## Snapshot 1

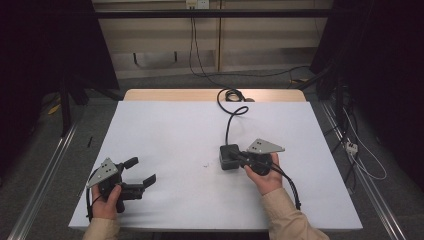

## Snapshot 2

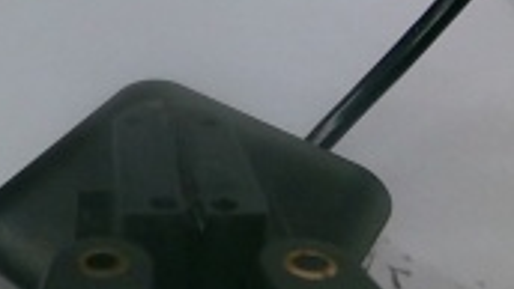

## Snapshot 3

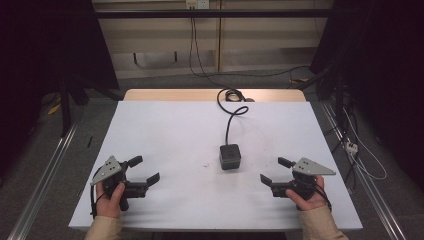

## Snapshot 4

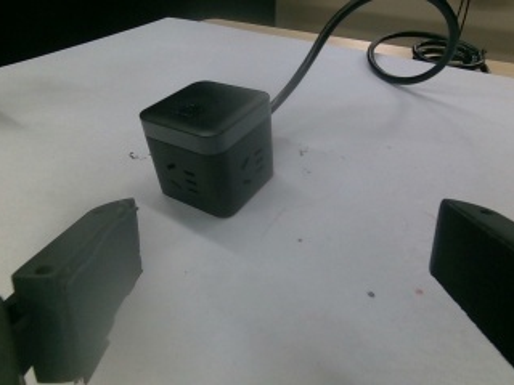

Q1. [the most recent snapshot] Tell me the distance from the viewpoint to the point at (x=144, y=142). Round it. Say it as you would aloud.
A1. eleven inches

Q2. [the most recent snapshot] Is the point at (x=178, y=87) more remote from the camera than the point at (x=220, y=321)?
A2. yes

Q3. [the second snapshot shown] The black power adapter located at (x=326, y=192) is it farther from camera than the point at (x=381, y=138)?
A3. no

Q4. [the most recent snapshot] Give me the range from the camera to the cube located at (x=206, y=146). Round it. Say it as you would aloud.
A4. seven inches

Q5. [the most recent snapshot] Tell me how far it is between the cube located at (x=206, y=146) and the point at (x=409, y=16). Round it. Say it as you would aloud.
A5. fifty-six inches

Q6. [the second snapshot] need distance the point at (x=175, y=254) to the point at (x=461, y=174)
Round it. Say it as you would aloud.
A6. six inches

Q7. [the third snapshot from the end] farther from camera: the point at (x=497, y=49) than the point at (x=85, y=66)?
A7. yes

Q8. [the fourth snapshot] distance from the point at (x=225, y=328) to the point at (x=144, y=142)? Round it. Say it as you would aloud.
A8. seven inches

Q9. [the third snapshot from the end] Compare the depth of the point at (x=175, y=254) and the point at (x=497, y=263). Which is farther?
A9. the point at (x=497, y=263)

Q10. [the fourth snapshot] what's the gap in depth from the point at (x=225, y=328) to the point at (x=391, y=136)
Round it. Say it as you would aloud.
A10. four inches

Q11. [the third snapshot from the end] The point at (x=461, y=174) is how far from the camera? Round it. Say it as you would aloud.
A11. nine inches

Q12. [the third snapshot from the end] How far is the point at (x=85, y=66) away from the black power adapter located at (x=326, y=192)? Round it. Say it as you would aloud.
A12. six inches

